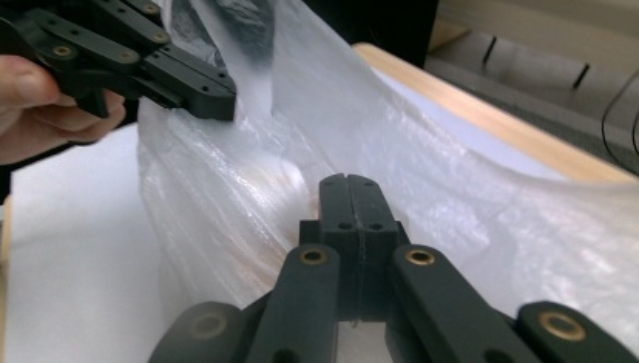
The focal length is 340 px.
A string stretched from the spot at <153, 244> to the spot at <48, 286> would measure 9.7cm.
Along the camera's viewing axis, the spot at <48, 286> is 30.5cm out.
Along the camera's viewing axis, the spot at <118, 274> is 30.4cm out.
Measured from the camera, the spot at <520, 166> is 34.6cm away.
From where the picture was taken, the spot at <153, 244> is about 32.3cm away.
For the spot at <258, 314> versus the spot at <636, 156>, closer to the camera is the spot at <258, 314>.
The spot at <341, 244> sits 8.0cm from the camera.
